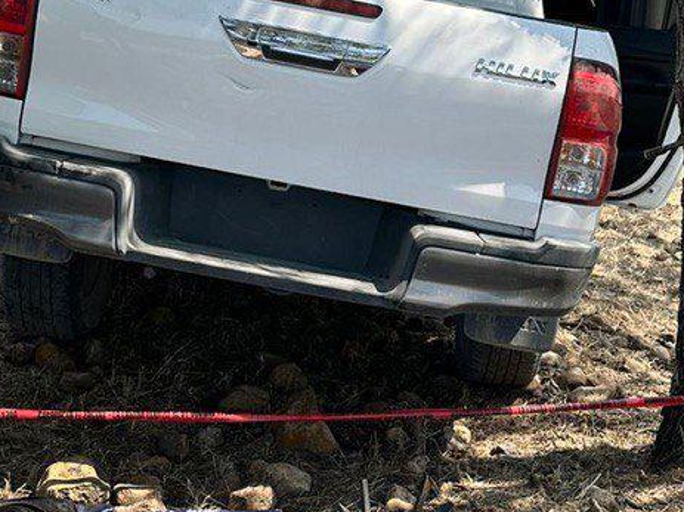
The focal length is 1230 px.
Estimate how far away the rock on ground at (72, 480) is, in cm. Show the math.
Edges: (40, 477), (110, 495)
Actual size ≈ 21.5 cm
Size in pixels = √((110 − 40)² + (495 − 477)²) = 72 px
Depth = focal length × actual size / size in pixels = 1230 × 21.5 / 72 = 367.3 cm
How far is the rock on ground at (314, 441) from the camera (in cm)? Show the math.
Edges: (281, 441), (337, 442)
Actual size ≈ 18.9 cm
Size in pixels = √((337 − 281)² + (442 − 441)²) = 56 px
Depth = focal length × actual size / size in pixels = 1230 × 18.9 / 56 = 415.1 cm
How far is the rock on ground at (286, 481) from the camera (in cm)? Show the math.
Edges: (260, 481), (312, 481)
Actual size ≈ 16.4 cm
Size in pixels = 312 − 260 = 52 px
Depth = focal length × actual size / size in pixels = 1230 × 16.4 / 52 = 387.9 cm
